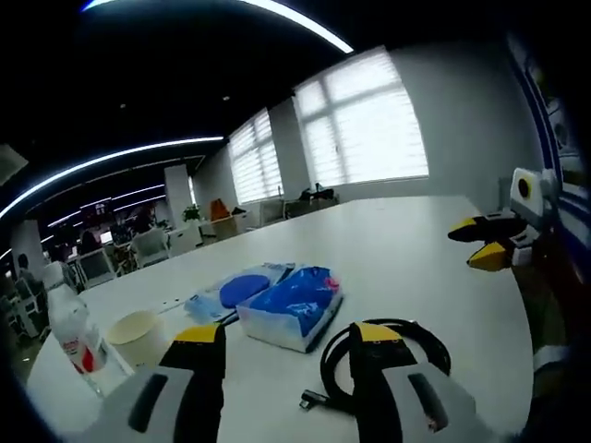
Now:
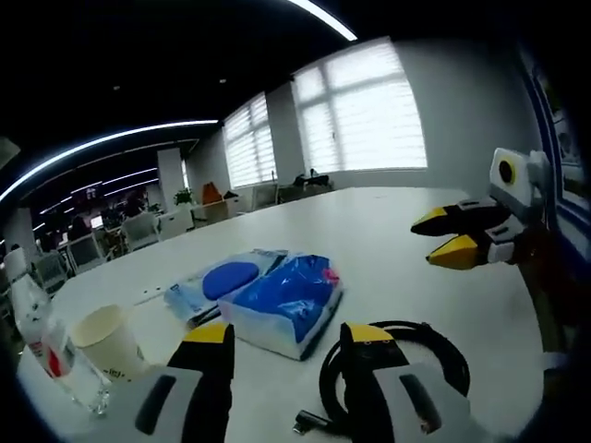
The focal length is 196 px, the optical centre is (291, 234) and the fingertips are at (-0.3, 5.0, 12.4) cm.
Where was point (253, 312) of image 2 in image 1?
[266, 313]
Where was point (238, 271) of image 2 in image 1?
[252, 283]
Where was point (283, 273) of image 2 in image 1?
[291, 281]
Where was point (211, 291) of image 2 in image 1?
[227, 300]
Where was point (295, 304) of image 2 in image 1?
[301, 306]
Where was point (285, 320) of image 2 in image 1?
[293, 318]
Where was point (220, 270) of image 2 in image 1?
[234, 282]
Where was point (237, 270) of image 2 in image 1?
[251, 282]
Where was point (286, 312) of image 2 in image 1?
[294, 311]
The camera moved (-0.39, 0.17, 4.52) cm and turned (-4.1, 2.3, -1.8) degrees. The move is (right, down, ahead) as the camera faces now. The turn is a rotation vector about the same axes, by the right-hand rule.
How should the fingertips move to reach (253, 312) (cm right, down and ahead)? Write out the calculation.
In image 1: (266, 313)
Lens distortion: small
With the camera's turn undone = (266, 313) rotated by (4.1, -2.3, 1.8) degrees = (256, 297)
Disparity in y = 297 - 312 = -15 px
Pixels from centre = 297 - 234 = 63 px
Depth = (focal length · move down - pixels from centre · move ahead) / disparity = (196 · 0.17 - 63 · 4.52) / (-15) = (33.32 - 284.76) / (-15) = -251.44 / (-15) = 16.8 cm
Right of the camera ≈ -3.5 cm
Down from the camera ≈ 7.2 cm
Offset = (right, down, depth) - fingertips = (-3.5, 7.2, 16.8) - (-0.3, 5.0, 12.4) = (-3.2, 2.2, 4.4) cm
Would the fingertips close on that exact spot? no
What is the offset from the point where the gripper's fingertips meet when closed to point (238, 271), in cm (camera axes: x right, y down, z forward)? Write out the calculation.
In image 1: (252, 283)
Lens distortion: small
With the camera's turn undone = (252, 283) rotated by (4.1, -2.3, 1.8) degrees = (243, 267)
Disparity in x = 243 - 238 = 5 px, too small to triangulate
Estimated depth ≈ 33.7 cm
Right of the camera ≈ -9.5 cm
Down from the camera ≈ 6.8 cm
Offset = (right, down, depth) - fingertips = (-9.5, 6.8, 33.7) - (-0.3, 5.0, 12.4) = (-9.2, 1.8, 21.3) cm
Would the fingertips close on that exact spot? no
